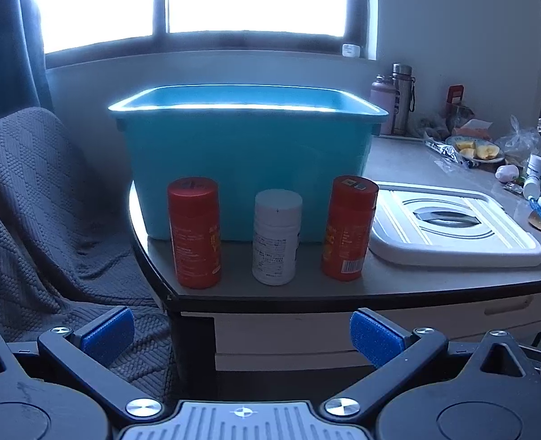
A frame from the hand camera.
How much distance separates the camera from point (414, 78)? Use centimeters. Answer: 102 cm
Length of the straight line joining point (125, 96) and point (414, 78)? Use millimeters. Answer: 975 mm
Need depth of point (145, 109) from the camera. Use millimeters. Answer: 315 mm
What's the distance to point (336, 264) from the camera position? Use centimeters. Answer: 36 cm
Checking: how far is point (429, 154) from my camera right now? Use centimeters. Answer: 87 cm
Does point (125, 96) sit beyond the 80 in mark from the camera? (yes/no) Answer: no
